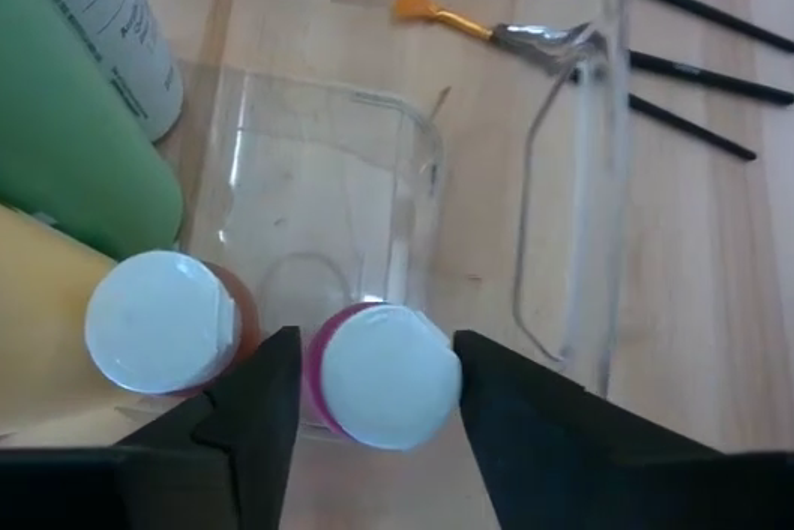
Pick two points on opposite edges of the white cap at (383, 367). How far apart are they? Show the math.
True size ≈ 2.7 cm
Edge pixels: (370, 445), (395, 304)
Size in pixels = √((395 − 370)² + (445 − 304)²) = 143 px
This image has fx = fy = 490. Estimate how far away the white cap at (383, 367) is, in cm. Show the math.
Distance from the camera = focal length × true size / size in pixels = 490 × 2.7 / 143 = 9.3 cm
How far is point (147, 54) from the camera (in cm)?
16.5
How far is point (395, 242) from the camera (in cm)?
20.4
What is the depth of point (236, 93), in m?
0.21
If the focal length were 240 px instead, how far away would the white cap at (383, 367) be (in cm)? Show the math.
Distance from the camera = focal length × true size / size in pixels = 240 × 2.7 / 143 = 4.5 cm
